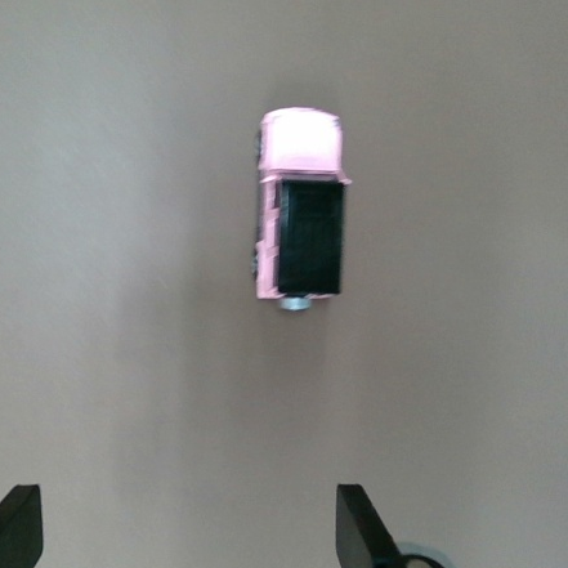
> If I want the jaws centered on the pink jeep toy @ (300, 219) vertically in the wrist view, how far up or down do I go?
[a] up: 10.1 centimetres [b] down: 10.1 centimetres
a
> what sideways move puts the gripper in line with the pink jeep toy @ (300, 219)?
[a] right: 5.8 centimetres [b] left: 5.8 centimetres
a
> Tell me how much farther the gripper must advance to line up with the pink jeep toy @ (300, 219).
[a] 10.6 centimetres [b] 15.0 centimetres
b
